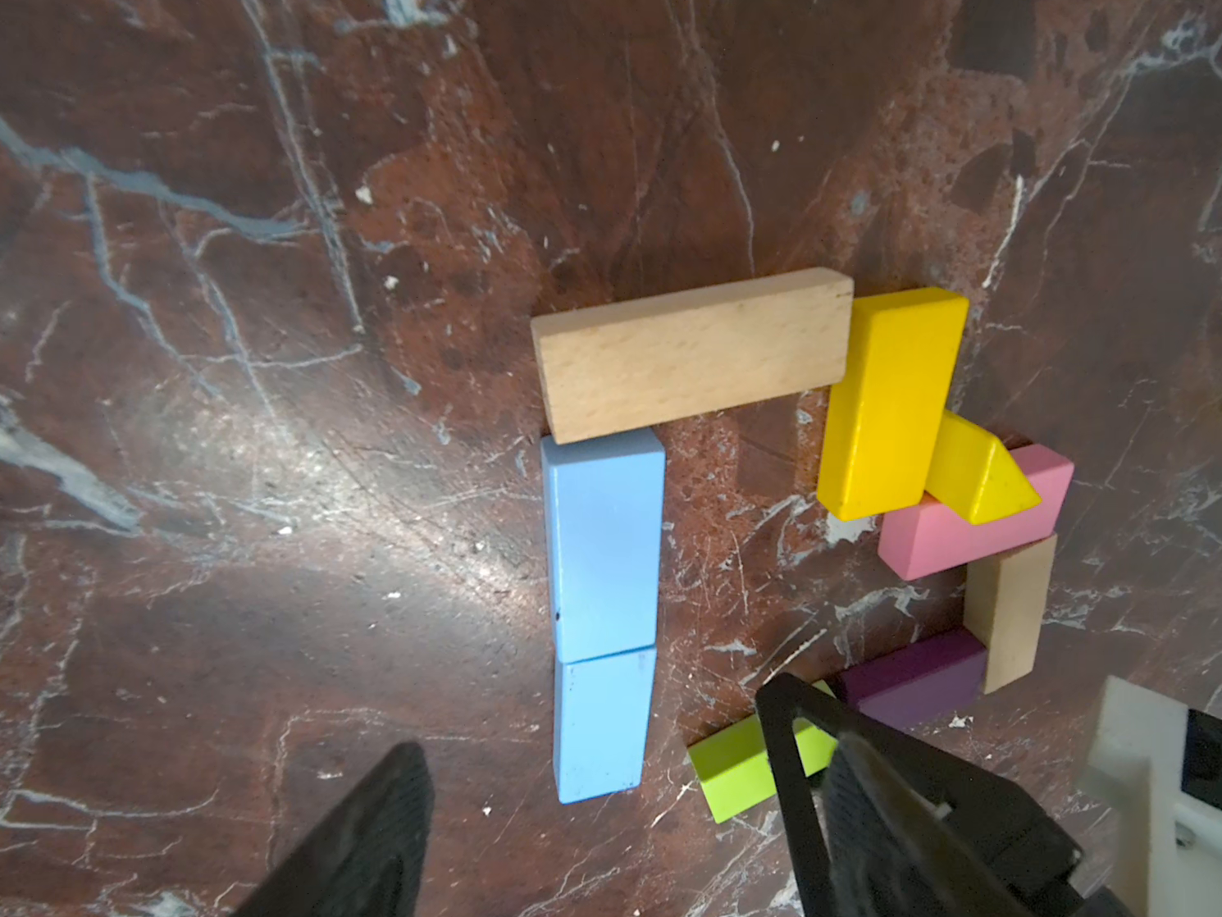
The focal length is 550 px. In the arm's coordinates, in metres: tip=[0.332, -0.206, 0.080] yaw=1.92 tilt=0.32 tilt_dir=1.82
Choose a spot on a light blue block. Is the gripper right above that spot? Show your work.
Light blue block: pixel (602, 687)
Going straight down, the gripper lands at: (562, 563)
Error right in the image ≈ 0.009 m
Error up in the image ≈ -0.046 m
Image right, in the arm's axes = (cos(yaw), sin(yaw)) = (cos(1.92), sin(1.92)) = (-0.342, 0.940)
Image up, in the arm's axes = (-sin(yaw), cos(yaw)) = (-0.940, -0.342)
Move = error right · image right + error up · image up = 0.009 · (-0.342, 0.940) + (-0.046) · (-0.940, -0.342) = (0.040, 0.024) m
Target = tip + move = (0.332, -0.206) + (0.040, 0.024) = (0.372, -0.182) m
Distance to move = √(0.040² + 0.024²) = 0.047 m
Lined up (within 0.02 m)? 0.047 ≥ 0.02, so no
